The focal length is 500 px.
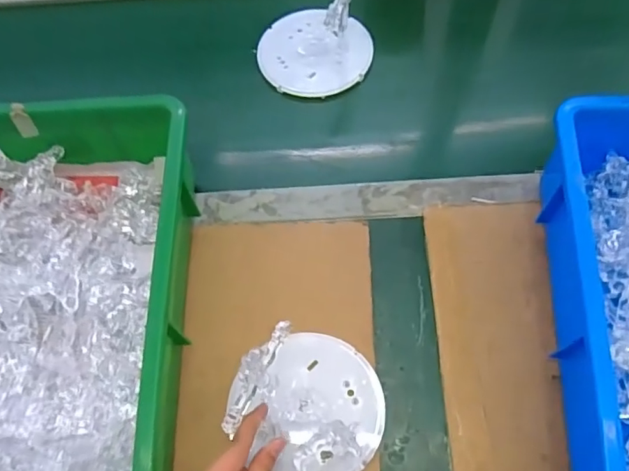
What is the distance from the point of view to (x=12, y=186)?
497mm

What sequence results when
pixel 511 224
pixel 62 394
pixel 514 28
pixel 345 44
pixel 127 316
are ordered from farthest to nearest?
1. pixel 514 28
2. pixel 345 44
3. pixel 511 224
4. pixel 127 316
5. pixel 62 394

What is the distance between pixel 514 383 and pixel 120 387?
0.326m

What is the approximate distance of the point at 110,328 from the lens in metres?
0.437

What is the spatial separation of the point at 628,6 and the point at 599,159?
0.606m

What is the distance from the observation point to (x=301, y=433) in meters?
0.389

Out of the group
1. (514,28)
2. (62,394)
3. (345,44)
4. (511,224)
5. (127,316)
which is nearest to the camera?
(62,394)

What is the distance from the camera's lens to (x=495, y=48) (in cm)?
99.1

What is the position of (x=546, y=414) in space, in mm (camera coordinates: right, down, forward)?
(193, 150, 402)

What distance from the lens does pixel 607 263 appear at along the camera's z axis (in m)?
0.430

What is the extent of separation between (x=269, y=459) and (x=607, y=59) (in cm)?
99.5

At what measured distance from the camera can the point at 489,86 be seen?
1.039 meters

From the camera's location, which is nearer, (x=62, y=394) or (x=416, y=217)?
(x=62, y=394)

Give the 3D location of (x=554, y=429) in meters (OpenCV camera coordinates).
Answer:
(0.198, 0.161, 0.397)

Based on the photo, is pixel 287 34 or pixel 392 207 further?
pixel 287 34

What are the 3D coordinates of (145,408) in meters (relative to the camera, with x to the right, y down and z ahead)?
(-0.117, 0.122, 0.341)

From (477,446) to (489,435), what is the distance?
14mm

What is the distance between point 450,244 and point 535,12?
651 mm

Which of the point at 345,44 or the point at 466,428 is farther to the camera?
the point at 345,44

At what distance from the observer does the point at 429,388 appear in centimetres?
42.0

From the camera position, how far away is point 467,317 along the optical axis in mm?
451

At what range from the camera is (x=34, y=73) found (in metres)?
0.658

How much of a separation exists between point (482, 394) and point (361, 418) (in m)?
0.106
